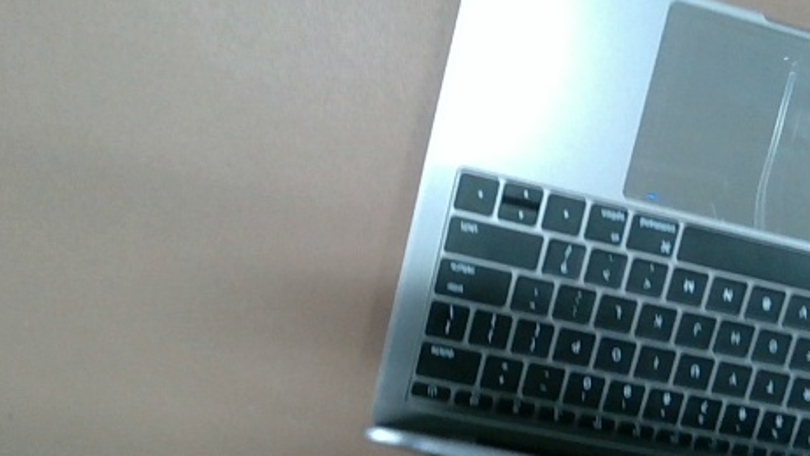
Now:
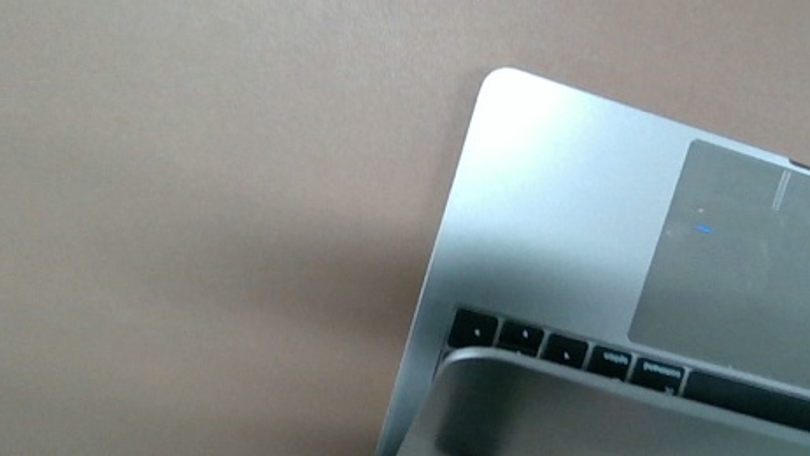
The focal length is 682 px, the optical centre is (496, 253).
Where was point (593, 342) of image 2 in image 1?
[591, 200]
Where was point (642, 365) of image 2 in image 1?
[638, 222]
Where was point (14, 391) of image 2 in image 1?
[55, 273]
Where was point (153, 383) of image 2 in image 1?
[182, 259]
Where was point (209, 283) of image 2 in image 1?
[229, 161]
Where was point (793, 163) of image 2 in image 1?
[768, 20]
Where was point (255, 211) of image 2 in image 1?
[268, 90]
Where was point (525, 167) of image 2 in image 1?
[516, 34]
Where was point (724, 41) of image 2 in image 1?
out of view
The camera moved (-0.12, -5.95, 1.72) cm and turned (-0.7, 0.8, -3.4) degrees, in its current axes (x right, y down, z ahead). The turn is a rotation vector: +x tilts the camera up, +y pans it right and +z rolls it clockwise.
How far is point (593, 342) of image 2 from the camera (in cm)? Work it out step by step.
Same point in image 1: (591, 200)
Lens distortion: small
Corrected for the turn = (591, 200) rotated by (0.7, -0.8, 3.4) degrees = (585, 197)
Disparity in y = 197 - 342 = -145 px
Pixels from centre = 197 - 253 = -56 px
Depth = (focal length · move down - pixels from centre · move ahead) / disparity = (682 · (-5.95) - (-56) · 1.72) / (-145) = (-4057.9 - (-96.32)) / (-145) = -3961.58 / (-145) = 27.3 cm
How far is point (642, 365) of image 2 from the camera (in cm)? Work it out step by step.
Same point in image 1: (638, 222)
Lens distortion: small
Corrected for the turn = (638, 222) rotated by (0.7, -0.8, 3.4) degrees = (630, 222)
Disparity in y = 222 - 365 = -143 px
Pixels from centre = 222 - 253 = -31 px
Depth = (focal length · move down - pixels from centre · move ahead) / disparity = (682 · (-5.95) - (-31) · 1.72) / (-143) = (-4057.9 - (-53.32)) / (-143) = -4004.58 / (-143) = 28.0 cm
